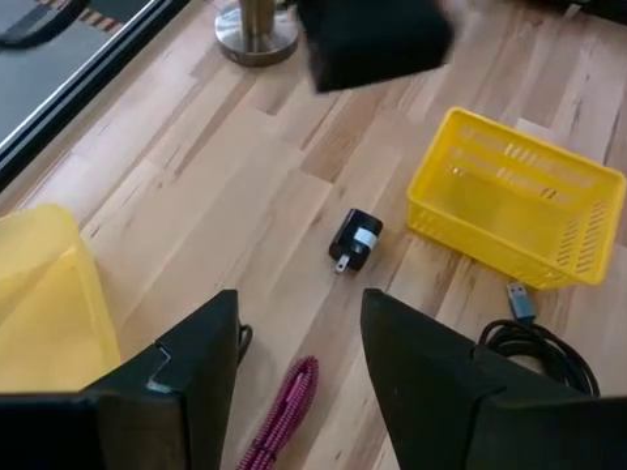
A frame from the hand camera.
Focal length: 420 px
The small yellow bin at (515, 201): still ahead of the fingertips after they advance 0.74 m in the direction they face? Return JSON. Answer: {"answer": false}
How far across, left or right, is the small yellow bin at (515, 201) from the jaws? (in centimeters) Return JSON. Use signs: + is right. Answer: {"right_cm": 22.7}
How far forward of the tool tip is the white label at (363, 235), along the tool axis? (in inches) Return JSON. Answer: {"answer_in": 9.4}
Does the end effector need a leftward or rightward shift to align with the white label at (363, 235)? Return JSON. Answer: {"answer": "right"}
